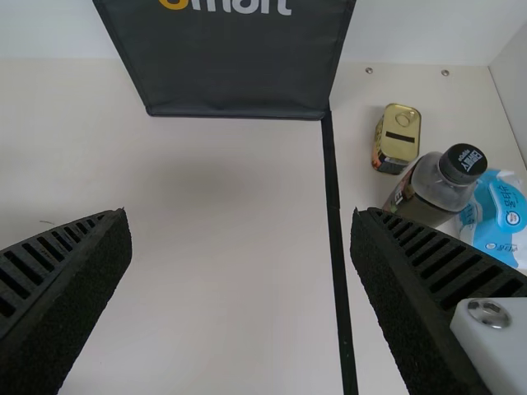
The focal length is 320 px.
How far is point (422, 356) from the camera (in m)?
0.066
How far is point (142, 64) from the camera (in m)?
0.440
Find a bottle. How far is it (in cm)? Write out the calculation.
Position in the image: (434, 191)
Edge pixels: (414, 166), (465, 205)
Apparent size = sqrt((465 - 414)^2 + (205 - 166)^2) = 64 px
Physical size ≈ 6.6 cm
Distance from the camera = focal length * physical size / apparent size = 320 * 6.6 / 64 = 33.0 cm
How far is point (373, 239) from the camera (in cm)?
9.5
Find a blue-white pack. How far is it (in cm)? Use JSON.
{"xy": [492, 221], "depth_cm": 40.6}
